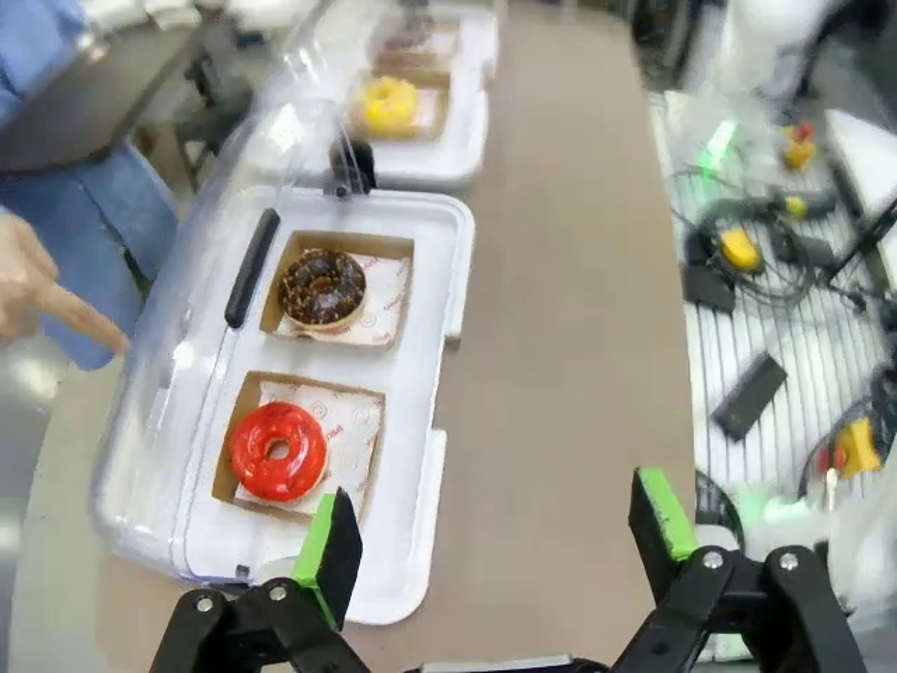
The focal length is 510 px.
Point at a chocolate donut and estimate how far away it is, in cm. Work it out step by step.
Position in the image: (323, 288)
Endpoints: (278, 290), (365, 290)
Apparent size = 365 - 278 = 87 px
Physical size ~ 9.2 cm
Distance from the camera = focal length * physical size / apparent size = 510 * 9.2 / 87 = 53.9 cm
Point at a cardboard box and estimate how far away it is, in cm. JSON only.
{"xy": [226, 483], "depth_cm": 42.5}
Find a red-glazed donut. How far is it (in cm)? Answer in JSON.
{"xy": [282, 480], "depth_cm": 41.8}
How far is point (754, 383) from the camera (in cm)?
63.1
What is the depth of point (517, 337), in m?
0.520
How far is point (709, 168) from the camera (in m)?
0.828
